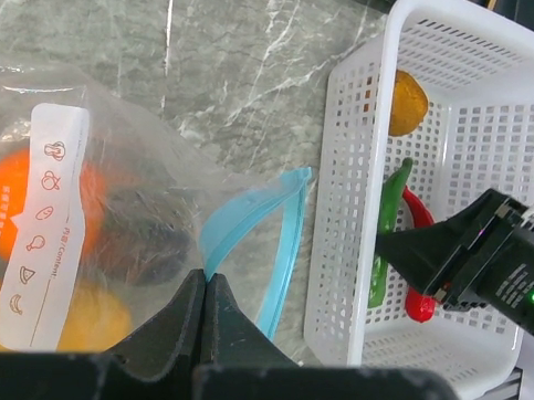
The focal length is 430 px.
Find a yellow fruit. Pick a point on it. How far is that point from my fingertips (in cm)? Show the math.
Where the fingertips would meet: at (210, 282), depth ≈ 14.9 cm
Yellow fruit: at (409, 106), depth ≈ 40.2 cm
Ahead = object depth - fingertip depth = 40.2 - 14.9 = 25.3 cm
Right of the fingertips ≈ 17.6 cm
Down from the fingertips ≈ -13.4 cm
Straight-line distance = √(ahead² + right² + down²) = √(25.3² + 17.6² + (-13.4)²) = 33.6 cm
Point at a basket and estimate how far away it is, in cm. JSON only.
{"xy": [488, 73], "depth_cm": 44.2}
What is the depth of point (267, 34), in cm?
37.1
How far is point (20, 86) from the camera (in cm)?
28.3
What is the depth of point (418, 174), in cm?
49.1
